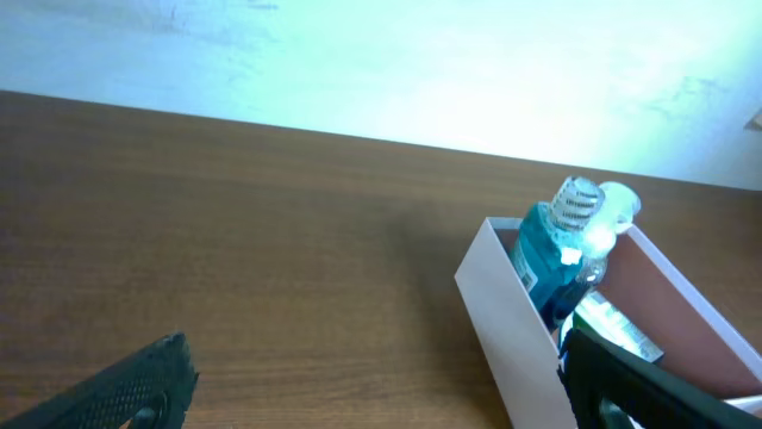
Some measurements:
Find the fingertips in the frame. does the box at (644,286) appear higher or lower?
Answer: higher
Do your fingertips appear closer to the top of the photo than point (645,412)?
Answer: yes
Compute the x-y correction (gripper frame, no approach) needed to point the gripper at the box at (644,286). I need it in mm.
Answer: 289 to the right and 184 down
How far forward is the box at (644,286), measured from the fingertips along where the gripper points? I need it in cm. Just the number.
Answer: 27.3
